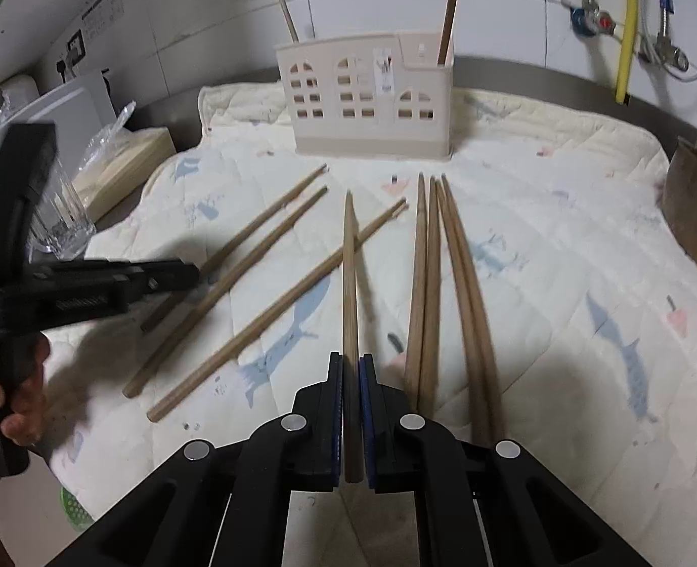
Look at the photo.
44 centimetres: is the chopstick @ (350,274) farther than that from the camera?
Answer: No
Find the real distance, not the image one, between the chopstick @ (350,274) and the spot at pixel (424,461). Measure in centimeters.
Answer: 12.7 centimetres
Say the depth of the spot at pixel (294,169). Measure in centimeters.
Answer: 33.1 centimetres
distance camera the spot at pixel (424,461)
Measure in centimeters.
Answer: 6.1 centimetres
